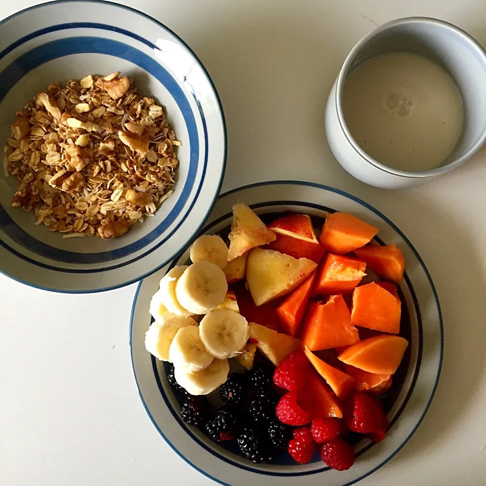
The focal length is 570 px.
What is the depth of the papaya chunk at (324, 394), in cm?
36.2
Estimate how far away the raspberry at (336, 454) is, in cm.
35.3
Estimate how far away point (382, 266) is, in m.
0.365
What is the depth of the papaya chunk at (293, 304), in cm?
36.6
